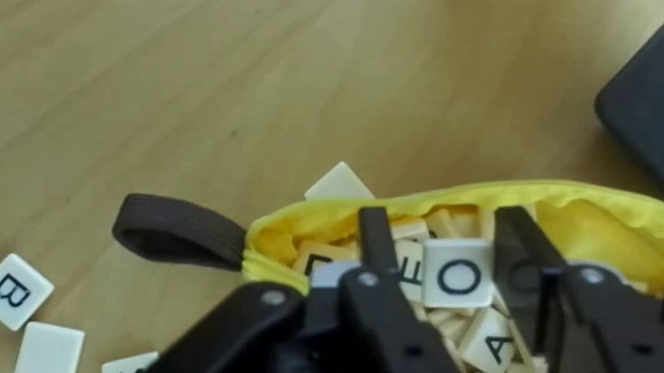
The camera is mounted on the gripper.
Find a yellow bag and give the pixel. If something is missing from the image, reply "unknown".
Answer:
<630, 219>
Need the closer of the surface at <294, 344> and the surface at <68, 155> to the camera.
Answer:
The surface at <294, 344>
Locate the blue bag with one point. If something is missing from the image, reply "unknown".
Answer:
unknown
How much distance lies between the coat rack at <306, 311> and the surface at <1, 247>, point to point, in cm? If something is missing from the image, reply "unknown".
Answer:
unknown
